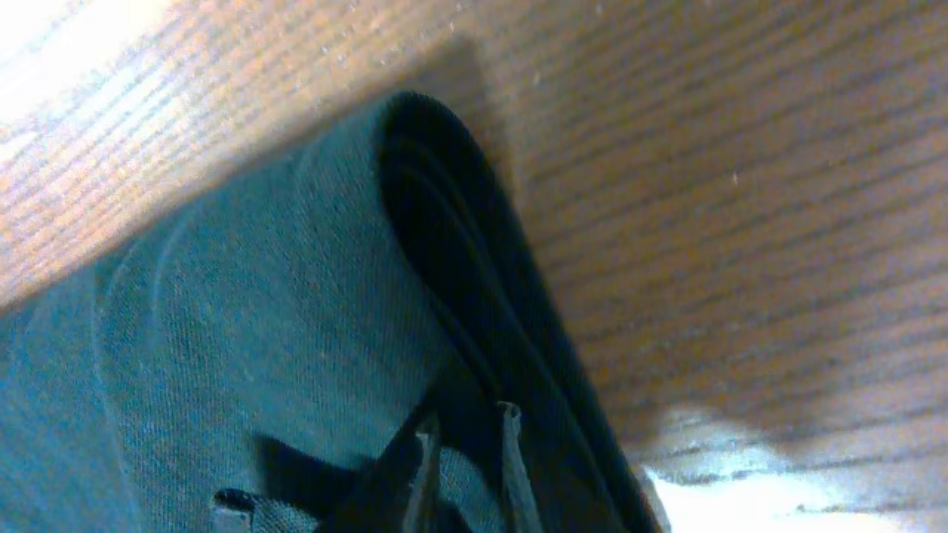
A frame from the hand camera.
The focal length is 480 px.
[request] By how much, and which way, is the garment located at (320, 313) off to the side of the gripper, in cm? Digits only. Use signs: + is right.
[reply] -2.8
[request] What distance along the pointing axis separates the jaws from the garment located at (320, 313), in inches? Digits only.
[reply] 0.3
